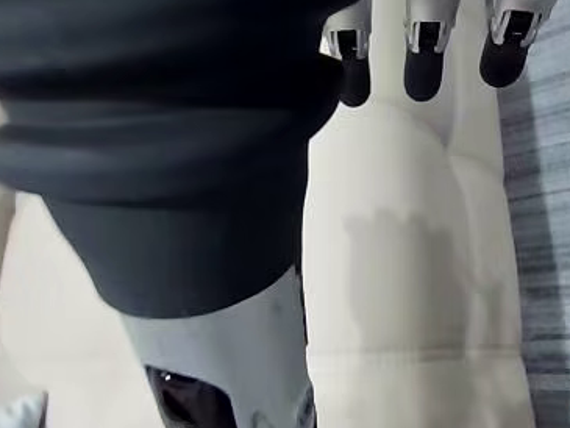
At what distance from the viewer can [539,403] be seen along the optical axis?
566mm

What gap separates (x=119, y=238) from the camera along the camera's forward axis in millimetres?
62

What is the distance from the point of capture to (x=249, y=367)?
0.072m

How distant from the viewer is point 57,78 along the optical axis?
2.07 inches

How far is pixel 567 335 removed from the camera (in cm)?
55.4

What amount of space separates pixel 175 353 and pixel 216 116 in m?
0.035

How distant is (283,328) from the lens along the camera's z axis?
2.88 inches

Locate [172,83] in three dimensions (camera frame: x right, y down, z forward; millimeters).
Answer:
(-12, -14, 52)

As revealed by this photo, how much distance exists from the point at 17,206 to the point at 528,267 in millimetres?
718

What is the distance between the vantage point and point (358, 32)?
0.133 metres

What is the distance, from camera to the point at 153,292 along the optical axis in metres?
0.065

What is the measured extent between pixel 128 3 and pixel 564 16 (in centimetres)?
77.7

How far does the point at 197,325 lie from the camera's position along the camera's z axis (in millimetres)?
67

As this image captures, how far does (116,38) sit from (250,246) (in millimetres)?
29

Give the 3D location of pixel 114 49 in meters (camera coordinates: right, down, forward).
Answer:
(-0.017, -0.016, 0.049)

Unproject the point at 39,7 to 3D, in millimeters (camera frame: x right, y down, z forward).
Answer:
(-23, -20, 48)

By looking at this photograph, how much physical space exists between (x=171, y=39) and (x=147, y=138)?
0.012 meters
